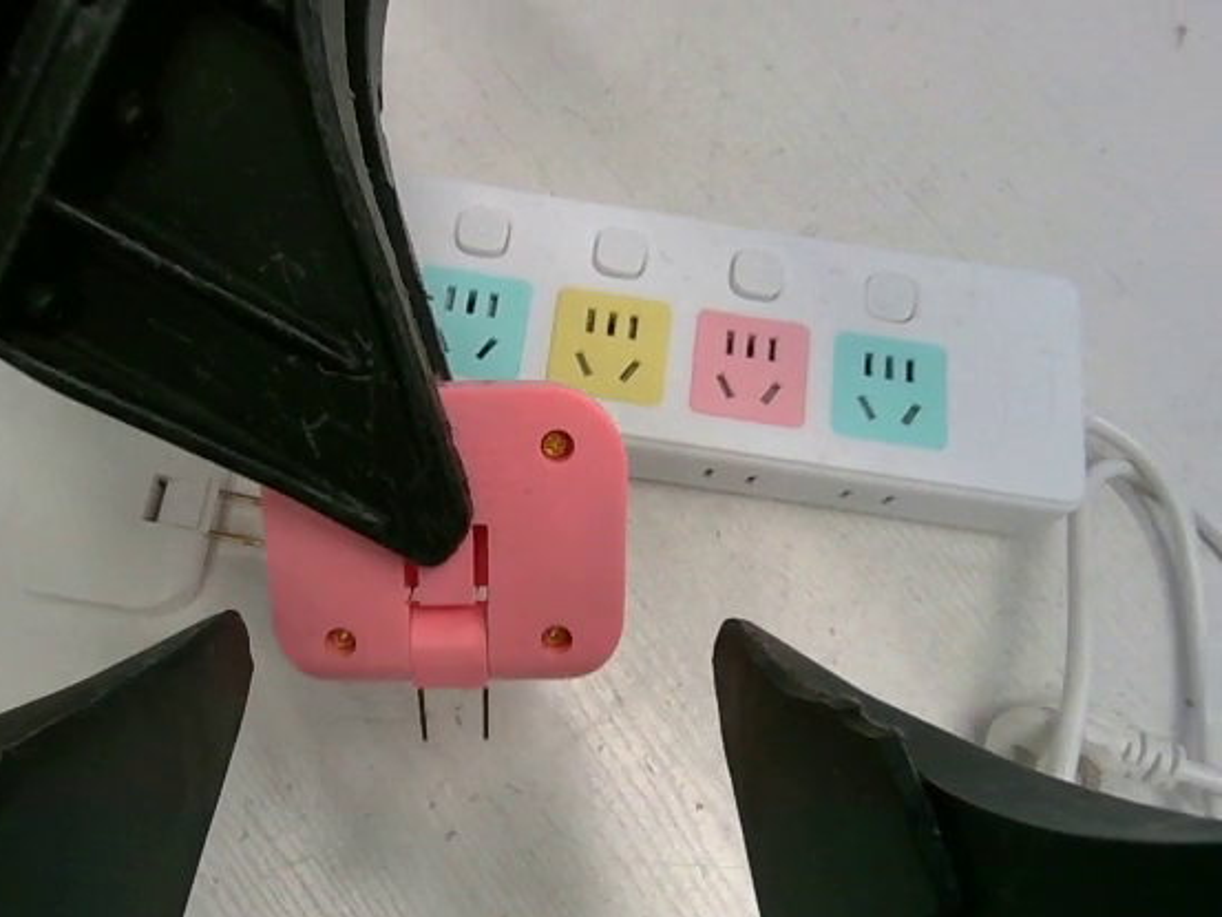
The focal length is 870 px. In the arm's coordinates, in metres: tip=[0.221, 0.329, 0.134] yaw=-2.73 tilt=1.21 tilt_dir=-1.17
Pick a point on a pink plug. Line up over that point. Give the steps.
Pink plug: at (527, 602)
Where the gripper would land: (478, 653)
Error right in the image: about 0.008 m
Error up in the image: about 0.008 m
Image right, in the arm's axes = (cos(yaw), sin(yaw)) = (cos(-2.73), sin(-2.73)) = (-0.916, -0.400)
Image up, in the arm's axes = (-sin(yaw), cos(yaw)) = (0.400, -0.916)
Move = error right * image right + error up * image up = 0.008 * (-0.916, -0.400) + 0.008 * (0.400, -0.916) = (-0.004, -0.011) m
Goal = tip + move = (0.221, 0.329) + (-0.004, -0.011) = (0.217, 0.318) m
Length of the move = sqrt((-0.004)^2 + (-0.011)^2) = 0.012 m
Already lined up (within 0.02 m)? 0.012 < 0.02, so yes
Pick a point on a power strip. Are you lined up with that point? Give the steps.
Power strip: at (803, 370)
Where the gripper would land: (478, 653)
Error right in the image: about 0.093 m
Error up in the image: about 0.099 m
Image right, in the arm's axes = (cos(yaw), sin(yaw)) = (cos(-2.73), sin(-2.73)) = (-0.916, -0.400)
Image up, in the arm's axes = (-sin(yaw), cos(yaw)) = (0.400, -0.916)
Move = error right * image right + error up * image up = 0.093 * (-0.916, -0.400) + 0.099 * (0.400, -0.916) = (-0.046, -0.128) m
Goal = tip + move = (0.221, 0.329) + (-0.046, -0.128) = (0.175, 0.201) m
Length of the move = sqrt((-0.046)^2 + (-0.128)^2) = 0.136 m
Lined up (within 0.02 m)? 0.136 >= 0.02, so no
